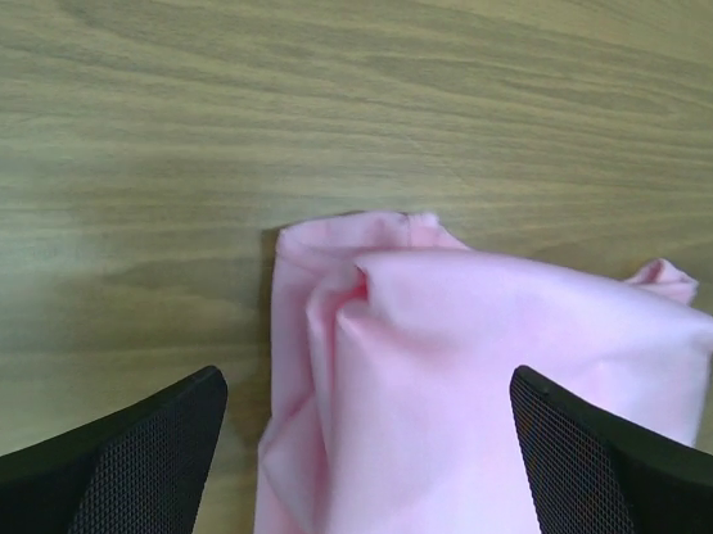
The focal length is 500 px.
- Tell me the sideways offset of the cloth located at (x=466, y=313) relative to the end effector. (Unit: m)
- 0.039 metres right.
- How much does the wrist need to advance for the fingertips to be even with the cloth in m?
- 0.051 metres.
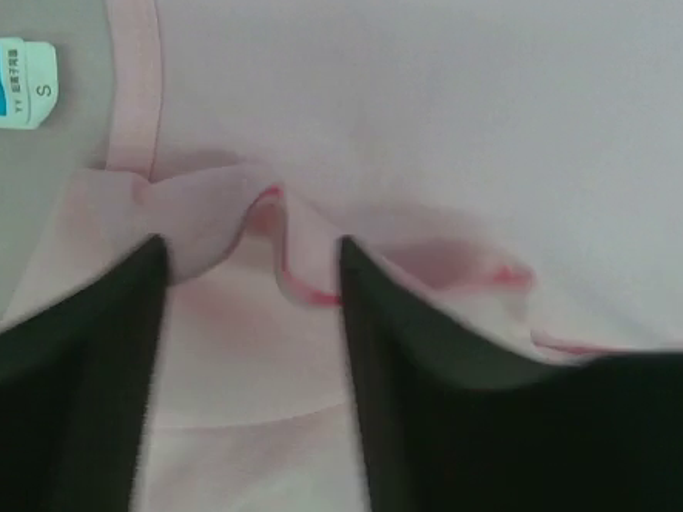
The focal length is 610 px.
- Tell me the sideways offset of the light pink t-shirt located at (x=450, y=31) relative to the end effector. (Unit: m)
- 0.062 metres right.
- How much does the wrist need to advance for the fingertips to be even with the light pink t-shirt in m?
- 0.074 metres.
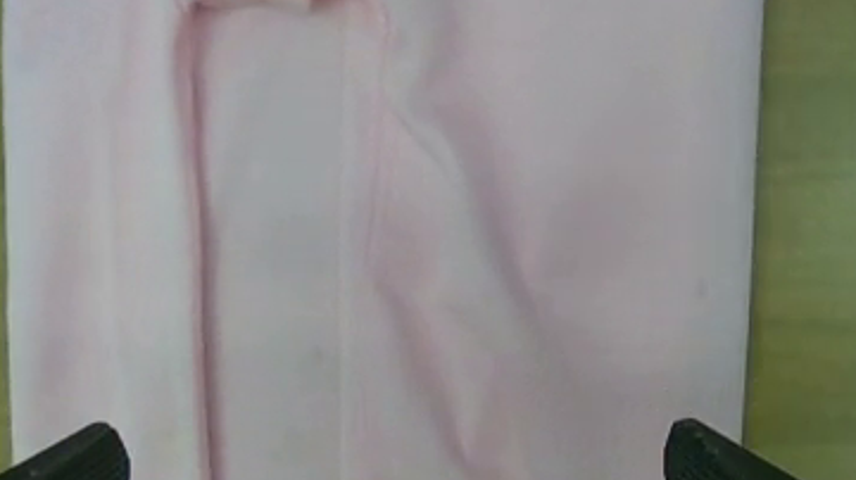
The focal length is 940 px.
- Tell me the sideways offset of the cloth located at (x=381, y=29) relative to the end effector. (Unit: m)
- 0.006 metres left.
- How much does the wrist need to advance for the fingertips to be even with the cloth in m?
- 0.166 metres.
